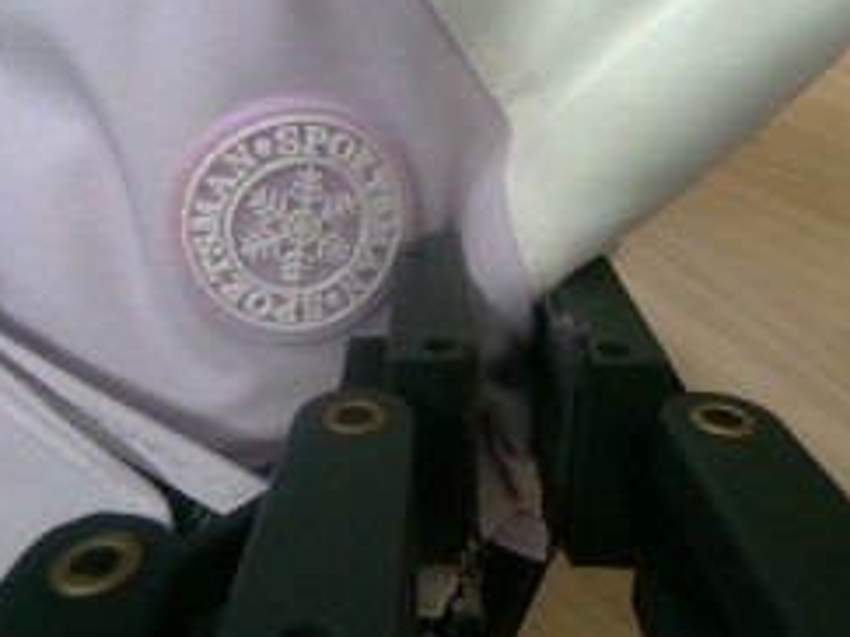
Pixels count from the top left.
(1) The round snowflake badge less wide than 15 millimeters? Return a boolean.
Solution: False
